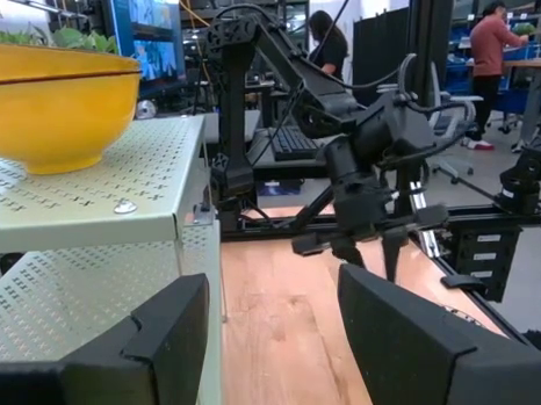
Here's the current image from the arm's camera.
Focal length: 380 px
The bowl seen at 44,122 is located 16.1 centimetres from the end effector's fingertips.
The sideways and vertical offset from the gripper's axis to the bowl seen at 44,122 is 11.3 centimetres left and 3.2 centimetres up.
